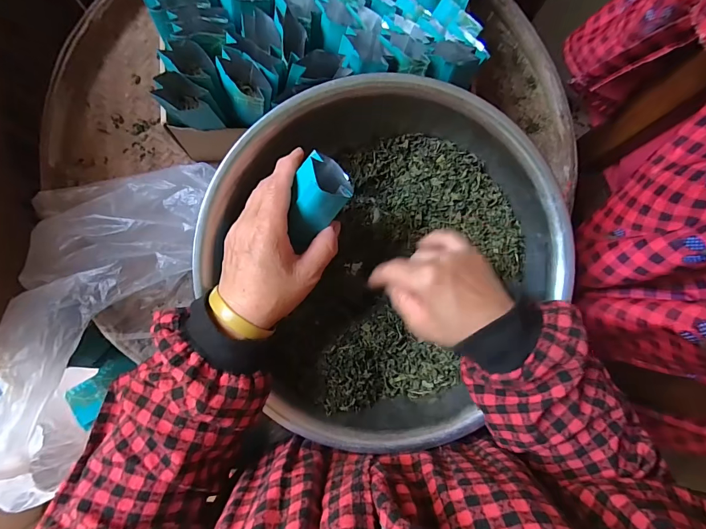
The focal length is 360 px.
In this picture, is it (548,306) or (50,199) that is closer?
(548,306)

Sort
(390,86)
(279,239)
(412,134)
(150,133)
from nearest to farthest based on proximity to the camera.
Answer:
(279,239) → (390,86) → (412,134) → (150,133)

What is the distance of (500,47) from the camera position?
48.6 centimetres

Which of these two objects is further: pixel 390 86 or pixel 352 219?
pixel 352 219

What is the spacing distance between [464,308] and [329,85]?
22.1 centimetres

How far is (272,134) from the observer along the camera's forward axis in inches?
12.79

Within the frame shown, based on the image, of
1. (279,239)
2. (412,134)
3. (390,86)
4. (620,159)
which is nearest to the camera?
(279,239)

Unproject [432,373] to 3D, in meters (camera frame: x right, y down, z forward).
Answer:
(0.084, 0.114, 0.382)

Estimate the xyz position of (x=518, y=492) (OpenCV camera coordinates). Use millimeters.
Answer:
(107, 148, 235)

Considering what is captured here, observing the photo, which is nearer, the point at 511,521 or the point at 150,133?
the point at 511,521

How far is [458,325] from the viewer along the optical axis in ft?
0.94

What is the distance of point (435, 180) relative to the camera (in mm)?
377

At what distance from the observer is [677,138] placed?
0.35m

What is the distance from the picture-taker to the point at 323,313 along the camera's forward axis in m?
0.39

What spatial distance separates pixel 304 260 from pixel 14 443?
0.26 meters

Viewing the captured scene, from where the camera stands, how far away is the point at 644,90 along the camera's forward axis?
1.497ft

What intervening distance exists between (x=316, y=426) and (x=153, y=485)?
134 mm

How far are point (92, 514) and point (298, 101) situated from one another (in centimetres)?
36.1

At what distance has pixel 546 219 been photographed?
13.35 inches

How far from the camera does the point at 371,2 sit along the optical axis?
36.1 centimetres

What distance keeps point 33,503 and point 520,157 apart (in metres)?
0.56

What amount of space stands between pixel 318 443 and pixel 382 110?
1.087ft

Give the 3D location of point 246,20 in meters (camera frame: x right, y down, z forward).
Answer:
(-0.099, -0.226, 0.336)
